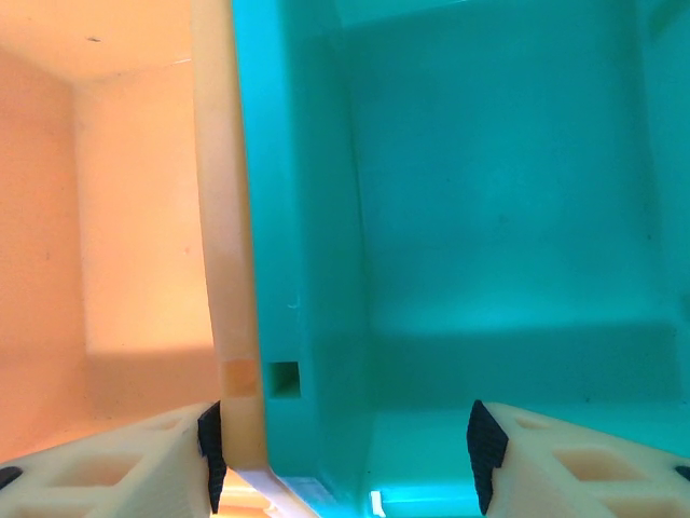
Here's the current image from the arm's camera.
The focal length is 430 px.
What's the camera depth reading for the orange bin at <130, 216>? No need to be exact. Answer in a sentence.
Seen from the camera, the orange bin at <130, 216> lies at a depth of 18 cm.
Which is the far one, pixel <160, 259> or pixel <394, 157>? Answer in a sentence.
In this photo, of pixel <160, 259> and pixel <394, 157>, the more distant one is pixel <160, 259>.
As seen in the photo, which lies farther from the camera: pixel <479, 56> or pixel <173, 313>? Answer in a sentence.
Looking at pixel <479, 56> and pixel <173, 313>, the one further back is pixel <173, 313>.
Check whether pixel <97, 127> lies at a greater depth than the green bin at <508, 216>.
Yes.
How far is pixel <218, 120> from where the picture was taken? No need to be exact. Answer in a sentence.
The camera depth at pixel <218, 120> is 8 cm.
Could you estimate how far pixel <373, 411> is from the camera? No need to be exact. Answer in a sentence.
The camera is separated from pixel <373, 411> by 15 cm.
